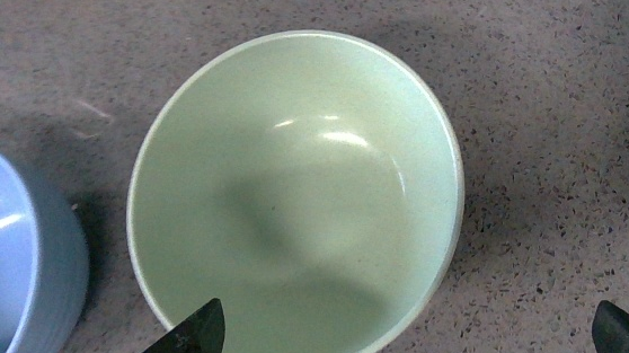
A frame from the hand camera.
How distant is the blue bowl @ (43, 250) from the gripper fingertips? No need to be exact. -> About 17 centimetres
